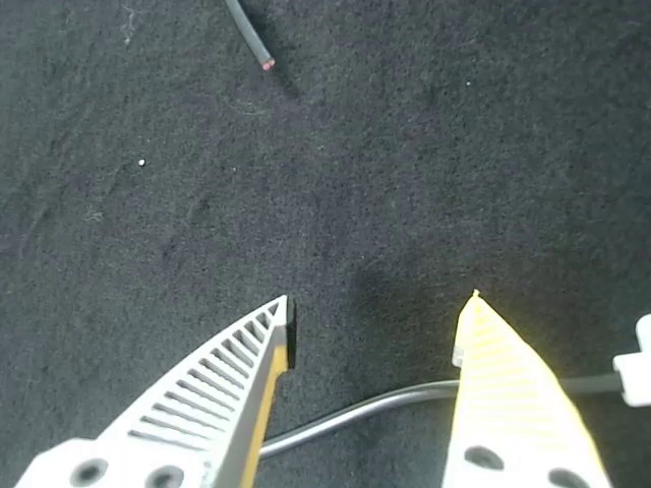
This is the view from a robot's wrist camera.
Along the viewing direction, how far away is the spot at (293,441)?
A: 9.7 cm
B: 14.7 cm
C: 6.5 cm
B
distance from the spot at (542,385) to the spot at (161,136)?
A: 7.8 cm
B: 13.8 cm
B
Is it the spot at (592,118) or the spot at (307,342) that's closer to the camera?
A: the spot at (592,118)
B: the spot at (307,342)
A
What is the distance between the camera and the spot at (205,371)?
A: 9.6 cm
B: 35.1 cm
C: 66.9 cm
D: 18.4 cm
A
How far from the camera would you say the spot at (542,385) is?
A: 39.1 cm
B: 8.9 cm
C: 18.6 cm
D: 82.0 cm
B
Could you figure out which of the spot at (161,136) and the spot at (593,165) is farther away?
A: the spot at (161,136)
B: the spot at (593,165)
A
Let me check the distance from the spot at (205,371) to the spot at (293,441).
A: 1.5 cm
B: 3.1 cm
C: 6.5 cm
C
